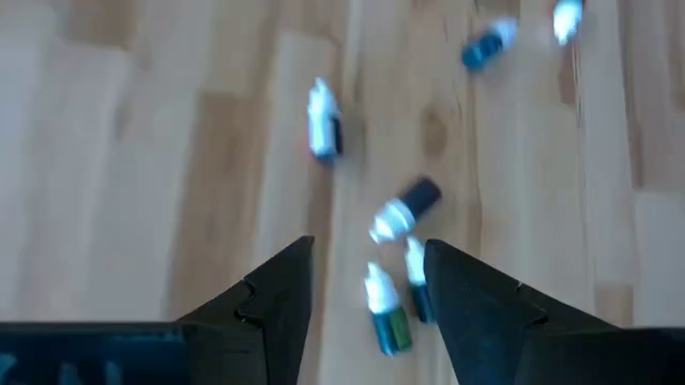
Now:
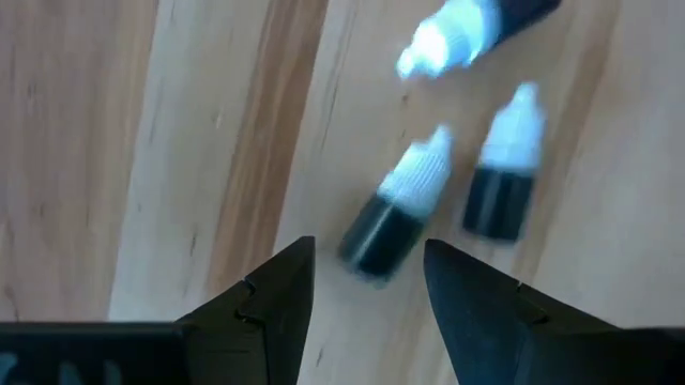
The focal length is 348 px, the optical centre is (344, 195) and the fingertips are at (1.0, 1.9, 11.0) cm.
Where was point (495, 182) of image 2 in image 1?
[423, 292]
